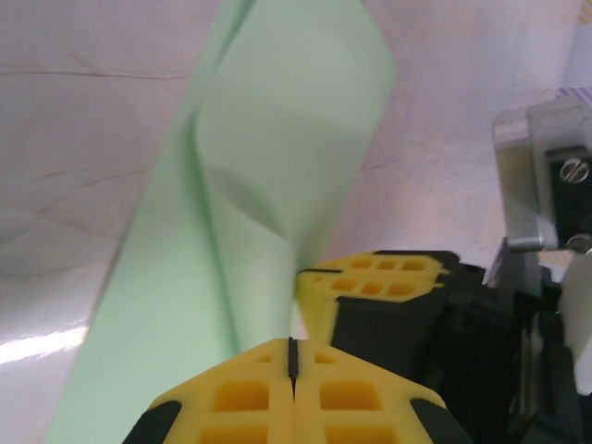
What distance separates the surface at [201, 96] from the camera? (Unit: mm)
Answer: The surface at [201, 96] appears at a camera distance of 119 millimeters.
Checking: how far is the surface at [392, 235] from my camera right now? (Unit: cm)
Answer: The camera is separated from the surface at [392, 235] by 23.7 centimeters.
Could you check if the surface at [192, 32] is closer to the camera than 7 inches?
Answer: yes
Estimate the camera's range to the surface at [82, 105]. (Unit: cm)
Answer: The camera sees the surface at [82, 105] at a depth of 9.5 centimeters.
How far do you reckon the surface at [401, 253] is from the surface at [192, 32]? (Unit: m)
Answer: The surface at [192, 32] lies at a distance from the surface at [401, 253] of about 0.123 meters.
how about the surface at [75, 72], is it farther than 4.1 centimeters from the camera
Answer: yes
